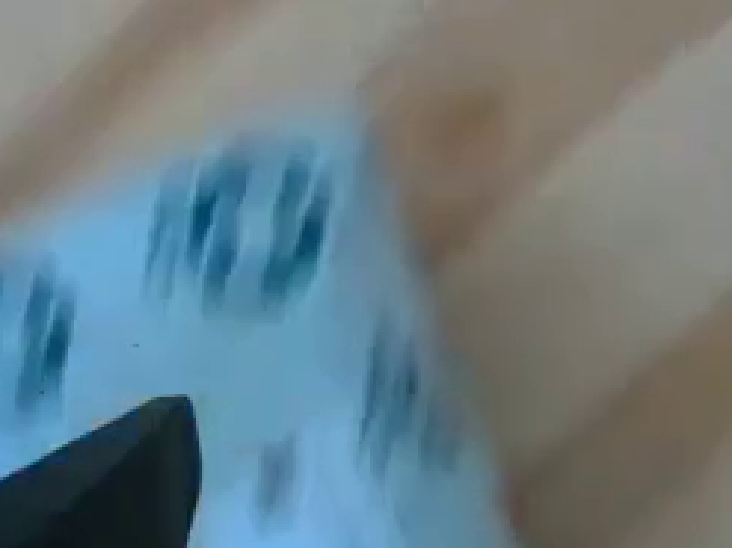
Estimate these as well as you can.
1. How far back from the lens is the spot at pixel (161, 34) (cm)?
21.1cm
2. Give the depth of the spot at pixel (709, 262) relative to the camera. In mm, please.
196mm
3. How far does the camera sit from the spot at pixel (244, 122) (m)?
0.210m
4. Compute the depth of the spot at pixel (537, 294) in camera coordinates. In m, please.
0.202m
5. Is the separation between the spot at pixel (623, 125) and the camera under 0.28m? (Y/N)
Y
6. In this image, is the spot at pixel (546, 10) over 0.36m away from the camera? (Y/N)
N
